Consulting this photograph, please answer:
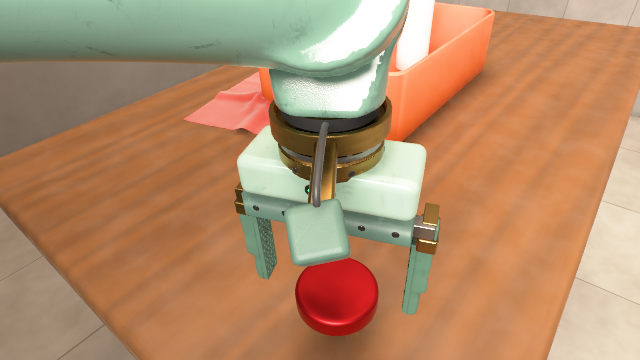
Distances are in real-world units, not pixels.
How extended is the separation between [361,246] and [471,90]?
0.469 m

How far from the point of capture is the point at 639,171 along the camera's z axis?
5.783ft

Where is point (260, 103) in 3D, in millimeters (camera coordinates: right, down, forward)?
(-112, -144, 722)

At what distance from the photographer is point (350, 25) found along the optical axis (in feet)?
0.509

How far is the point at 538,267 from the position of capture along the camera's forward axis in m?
0.404

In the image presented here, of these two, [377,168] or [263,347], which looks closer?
[377,168]

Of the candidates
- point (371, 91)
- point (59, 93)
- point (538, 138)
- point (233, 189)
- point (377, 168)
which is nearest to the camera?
point (371, 91)

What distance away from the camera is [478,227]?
17.88 inches

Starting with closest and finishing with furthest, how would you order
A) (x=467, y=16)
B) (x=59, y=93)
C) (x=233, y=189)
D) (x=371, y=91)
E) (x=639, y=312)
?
(x=371, y=91), (x=233, y=189), (x=467, y=16), (x=639, y=312), (x=59, y=93)

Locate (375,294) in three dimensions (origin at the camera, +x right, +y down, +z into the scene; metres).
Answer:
(0.045, 0.093, 0.311)

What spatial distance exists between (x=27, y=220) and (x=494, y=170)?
63.6 centimetres

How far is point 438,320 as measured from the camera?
361mm

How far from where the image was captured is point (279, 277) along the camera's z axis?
41.0cm

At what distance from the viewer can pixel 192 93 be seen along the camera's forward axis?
801 mm

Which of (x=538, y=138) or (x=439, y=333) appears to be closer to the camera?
(x=439, y=333)

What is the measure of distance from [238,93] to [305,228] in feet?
2.177

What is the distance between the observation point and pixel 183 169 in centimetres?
58.0

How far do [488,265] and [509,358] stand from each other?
10.3 centimetres

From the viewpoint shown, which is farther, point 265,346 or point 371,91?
point 265,346

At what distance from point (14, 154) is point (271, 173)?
0.633 meters

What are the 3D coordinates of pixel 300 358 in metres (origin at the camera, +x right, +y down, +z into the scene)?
(-0.017, 0.158, 0.338)

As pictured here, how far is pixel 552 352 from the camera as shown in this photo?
1117 millimetres

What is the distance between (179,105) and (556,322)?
2.290ft
